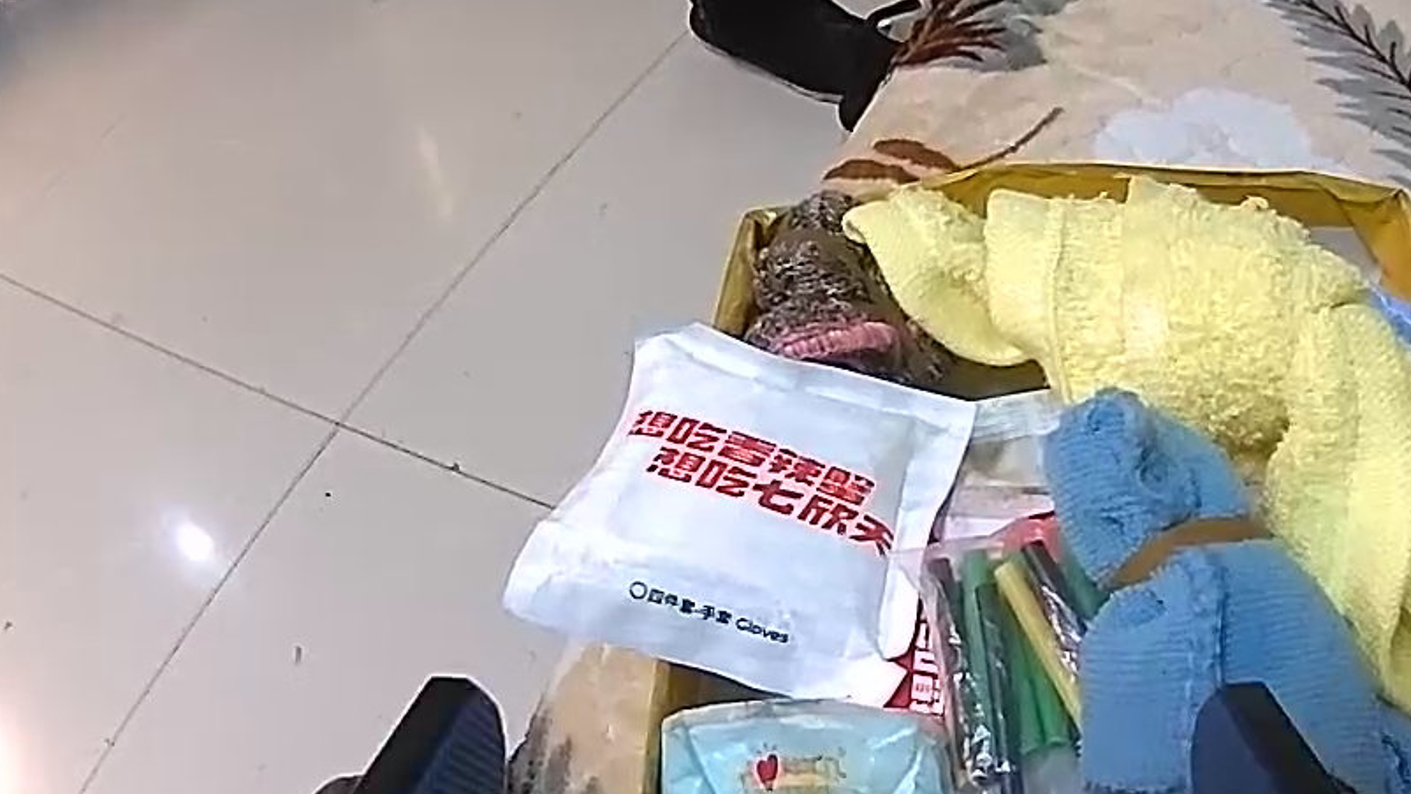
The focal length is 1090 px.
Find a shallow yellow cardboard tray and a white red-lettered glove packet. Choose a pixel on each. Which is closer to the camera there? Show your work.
Shallow yellow cardboard tray: pixel (1408, 245), depth ≈ 26.4 cm
White red-lettered glove packet: pixel (748, 507), depth ≈ 20.6 cm
Comparison: 20.6 < 26.4
Closer to the camera: white red-lettered glove packet
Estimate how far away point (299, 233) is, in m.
1.030
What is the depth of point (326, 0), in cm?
139.8
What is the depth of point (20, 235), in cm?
110.8
